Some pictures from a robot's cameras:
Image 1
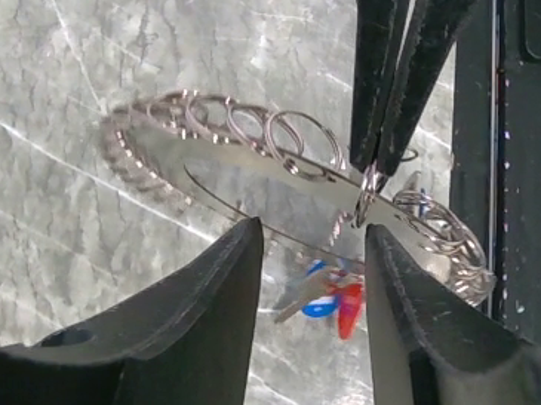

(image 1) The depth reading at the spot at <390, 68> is 113 millimeters.
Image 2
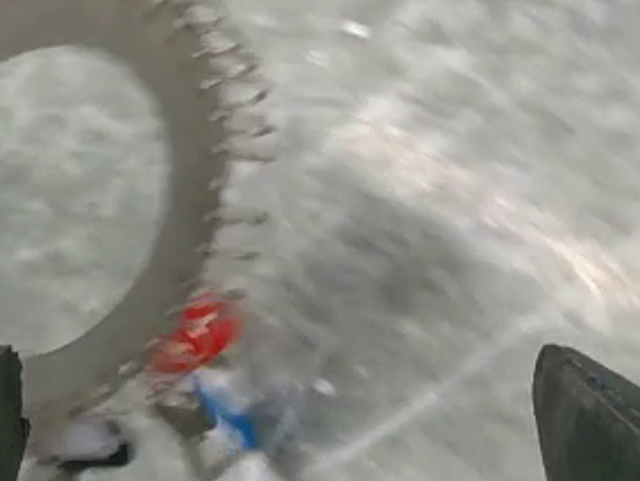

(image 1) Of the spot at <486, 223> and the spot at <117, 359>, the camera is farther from the spot at <486, 223>.
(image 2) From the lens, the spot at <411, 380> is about 308 millimeters away.
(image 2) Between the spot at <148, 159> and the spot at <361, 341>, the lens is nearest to the spot at <361, 341>.
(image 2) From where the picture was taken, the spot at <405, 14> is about 351 millimeters away.
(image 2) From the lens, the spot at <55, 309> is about 395 millimeters away.
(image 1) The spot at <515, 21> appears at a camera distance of 383 millimeters.
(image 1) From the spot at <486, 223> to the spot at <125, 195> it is 220 millimeters.
